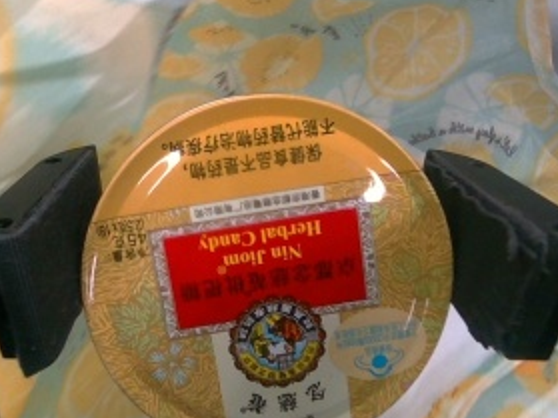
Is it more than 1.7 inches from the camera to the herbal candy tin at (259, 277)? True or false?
true

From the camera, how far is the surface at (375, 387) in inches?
3.4 inches

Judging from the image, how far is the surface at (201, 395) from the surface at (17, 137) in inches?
6.6 inches

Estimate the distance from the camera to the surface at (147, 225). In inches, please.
3.0 inches

